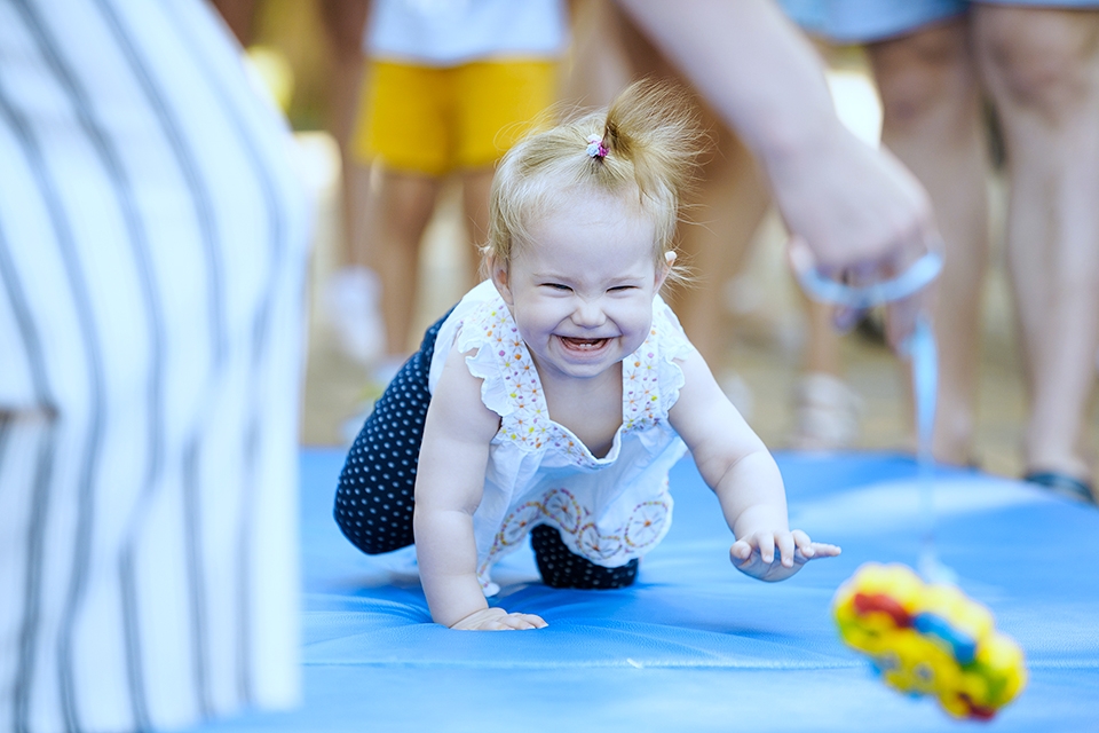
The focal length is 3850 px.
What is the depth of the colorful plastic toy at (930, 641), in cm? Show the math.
Edge pixels: (835, 596), (1025, 685)
Actual size ≈ 13.8 cm
Apparent size = sqrt((1025 - 835)^2 + (685 - 596)^2) = 210 px
Distance = focal length * actual size / apparent size = 3850 * 13.8 / 210 = 253.0 cm
